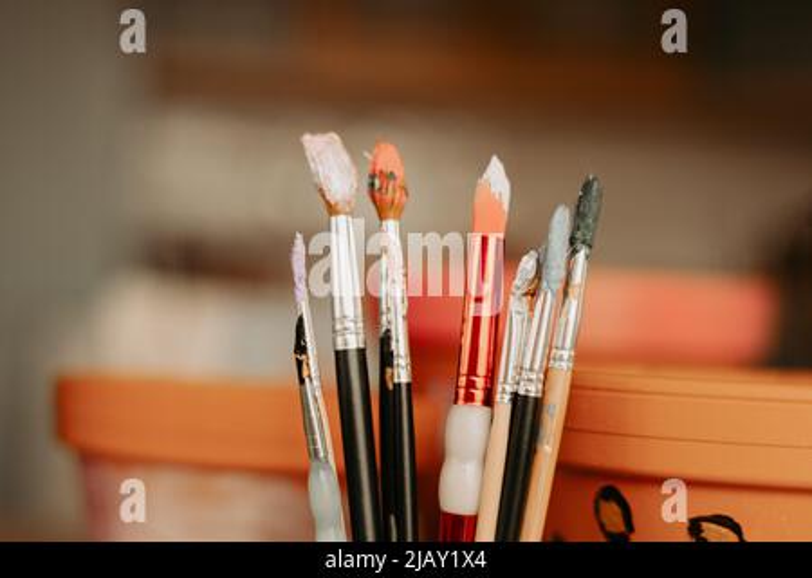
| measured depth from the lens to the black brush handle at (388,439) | 40 centimetres |
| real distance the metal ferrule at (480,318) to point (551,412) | 3 centimetres |
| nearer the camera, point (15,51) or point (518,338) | Point (518,338) |
